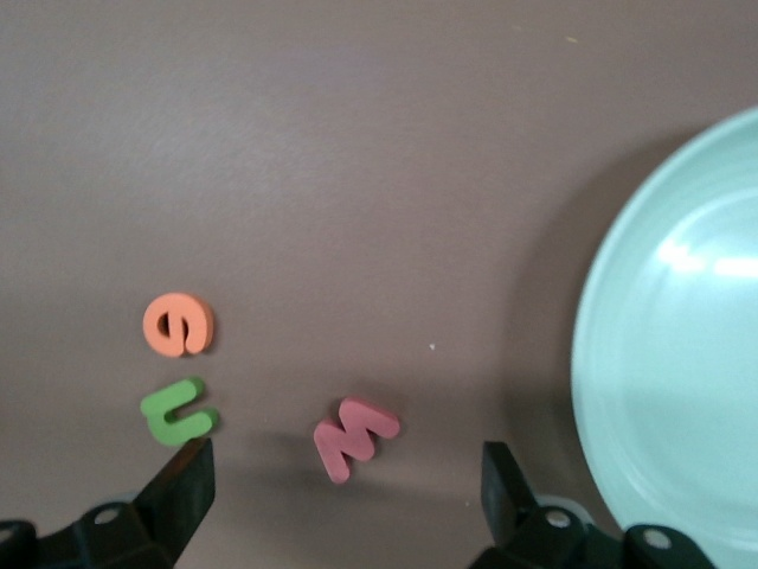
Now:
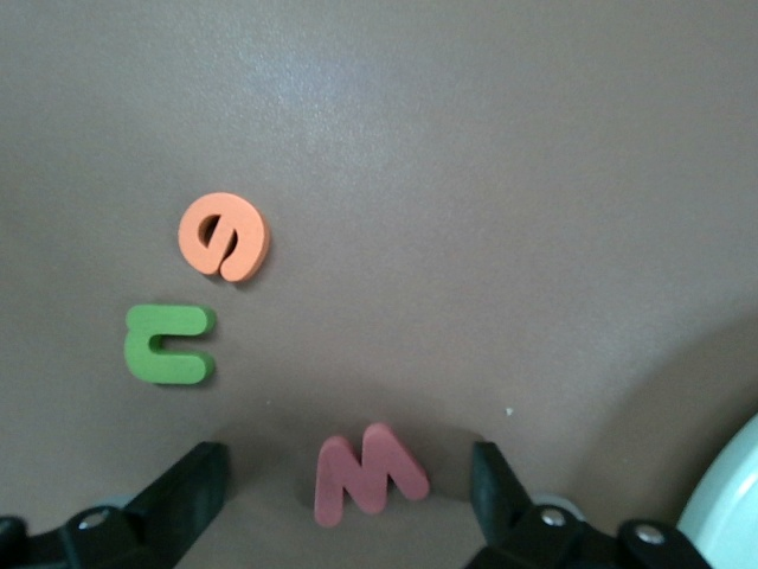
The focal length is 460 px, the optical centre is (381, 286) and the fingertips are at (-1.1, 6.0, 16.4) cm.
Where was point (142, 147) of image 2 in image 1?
[93, 290]
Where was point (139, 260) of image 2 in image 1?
[130, 368]
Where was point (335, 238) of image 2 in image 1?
[256, 286]
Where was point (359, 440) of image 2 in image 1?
[337, 415]
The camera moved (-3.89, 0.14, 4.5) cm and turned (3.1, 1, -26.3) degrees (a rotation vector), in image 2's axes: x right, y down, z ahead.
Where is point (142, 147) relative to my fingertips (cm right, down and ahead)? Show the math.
Same point in image 1: (93, 290)
Lens distortion: small
Without the rotation = (93, 290) rotated by (-3.1, -1, 26.3) degrees = (106, 184)
Shift in y = 184 - 147 = 37 px
Pixels from centre = 184 - 286 = -102 px
Depth = (focal length * move down - pixels from centre * move ahead) / shift = (460 * 0.14 - (-102) * 4.5) / 37 = (64.4 - (-459)) / 37 = 523.4 / 37 = 14.1 cm
Right of the camera = (x - centre x) * depth / focal length = (142 - 381) * 14.1 / 460 = -7.3 cm
Down from the camera = (y - centre y) * depth / focal length = (147 - 286) * 14.1 / 460 = -4.3 cm
Offset = (right, down, depth) - fingertips = (-7.3, -4.3, 14.1) - (-1.1, 6.0, 16.4) = (-6.2, -10.3, -2.3) cm
Between the fingers? no
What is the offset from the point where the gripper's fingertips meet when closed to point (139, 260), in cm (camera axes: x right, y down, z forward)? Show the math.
Same point in image 1: (130, 368)
Lens distortion: small
Without the rotation = (130, 368) rotated by (-3.1, -1, 26.3) degrees = (102, 270)
Shift in x = 102 - 139 = -37 px
Pixels from centre = 102 - 381 = -279 px
Depth = (focal length * move right - pixels from centre * move ahead) / shift = (460 * (-3.89) - (-279) * 4.5) / (-37) = (-1789.4 - (-1255.5)) / (-37) = -533.9 / (-37) = 14.4 cm
Right of the camera = (x - centre x) * depth / focal length = (139 - 381) * 14.4 / 460 = -7.6 cm
Down from the camera = (y - centre y) * depth / focal length = (260 - 286) * 14.4 / 460 = -0.8 cm
Offset = (right, down, depth) - fingertips = (-7.6, -0.8, 14.4) - (-1.1, 6.0, 16.4) = (-6.5, -6.8, -2.0) cm
Between the fingers? no
